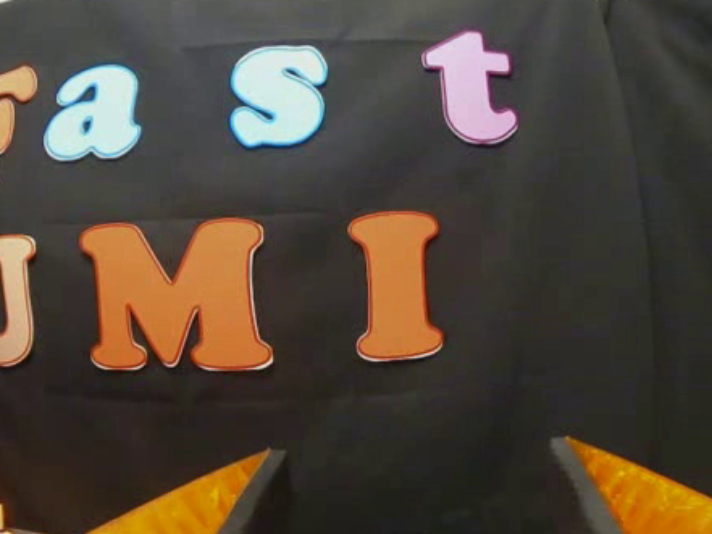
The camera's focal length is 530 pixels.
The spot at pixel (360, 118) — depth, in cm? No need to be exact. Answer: approximately 103 centimeters
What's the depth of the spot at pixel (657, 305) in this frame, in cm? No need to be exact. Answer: approximately 97 centimeters
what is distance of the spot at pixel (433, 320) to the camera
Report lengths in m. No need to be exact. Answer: approximately 0.98 meters
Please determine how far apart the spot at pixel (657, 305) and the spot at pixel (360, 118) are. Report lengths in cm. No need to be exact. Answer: approximately 76 centimeters
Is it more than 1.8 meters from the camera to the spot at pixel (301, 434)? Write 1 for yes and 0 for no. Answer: 0
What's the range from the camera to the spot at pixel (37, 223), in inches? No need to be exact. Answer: approximately 39 inches
